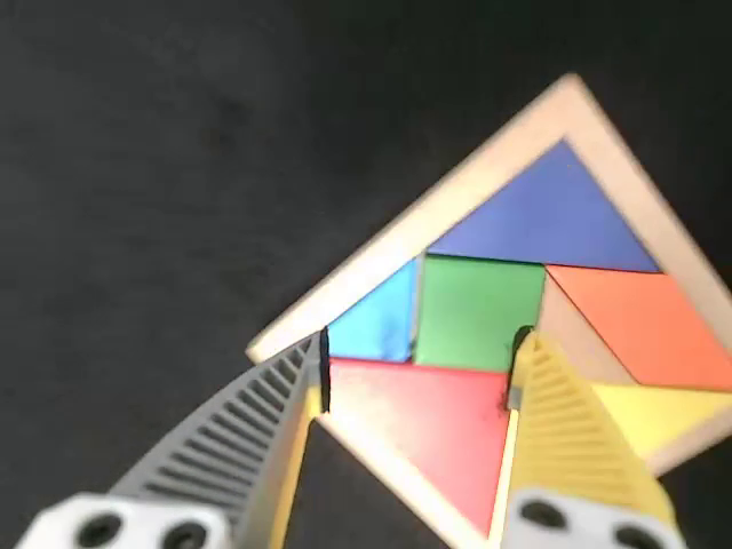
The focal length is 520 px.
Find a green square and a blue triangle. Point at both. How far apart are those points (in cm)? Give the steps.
Green square: pixel (476, 303), depth ≈ 15.5 cm
Blue triangle: pixel (553, 216), depth ≈ 14.5 cm
Gap in the image plane ≈ 3.1 cm
Depth gap = 15.5 - 14.5 = 1.0 cm
Total distance = √(gap in the image plane² + depth gap²) = √(3.1² + 1.0²) = 3.3 cm
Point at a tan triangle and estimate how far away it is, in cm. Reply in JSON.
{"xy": [563, 323], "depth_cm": 15.7}
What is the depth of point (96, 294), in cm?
16.8
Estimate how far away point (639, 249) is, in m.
0.15
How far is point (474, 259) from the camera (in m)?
0.15
